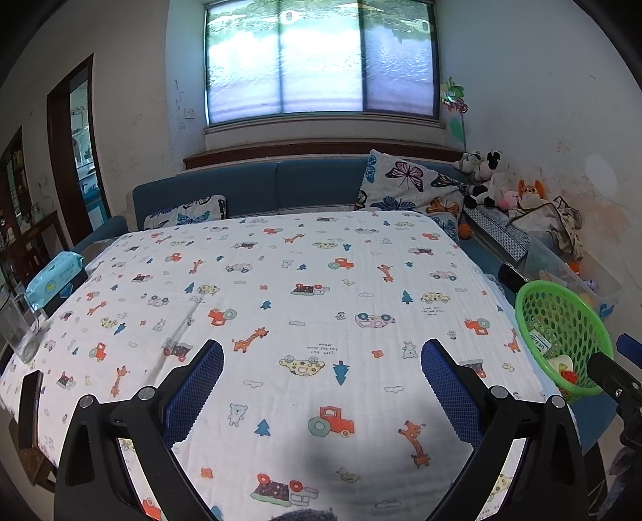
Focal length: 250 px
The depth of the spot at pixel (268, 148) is 1.460m.
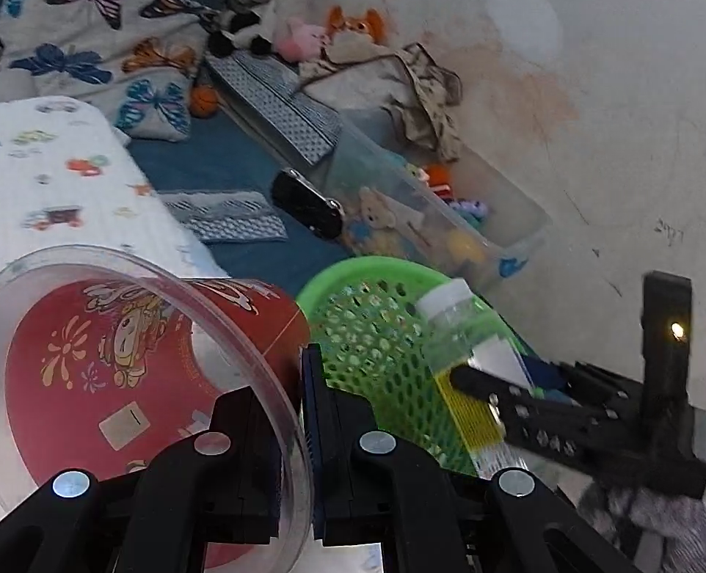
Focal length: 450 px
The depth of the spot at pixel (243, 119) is 1.139m.
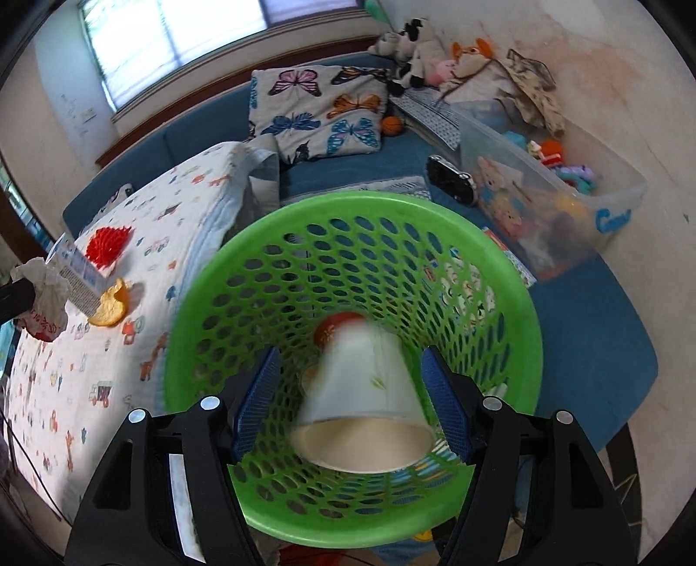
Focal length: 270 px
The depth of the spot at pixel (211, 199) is 0.313m.
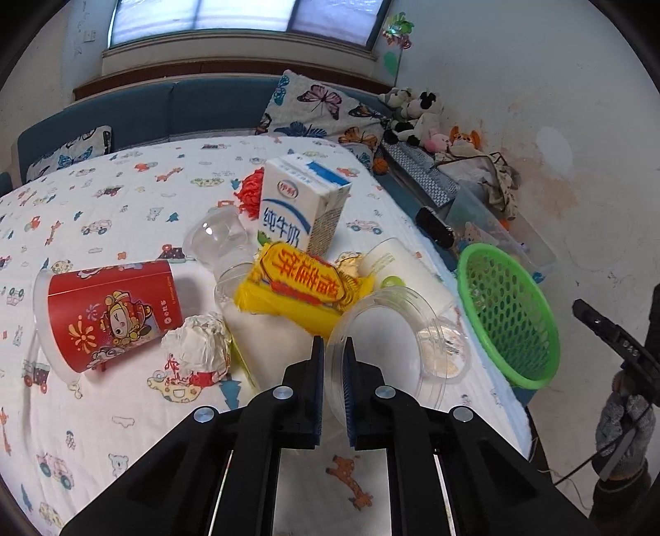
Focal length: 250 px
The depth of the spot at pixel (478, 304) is 0.480m.
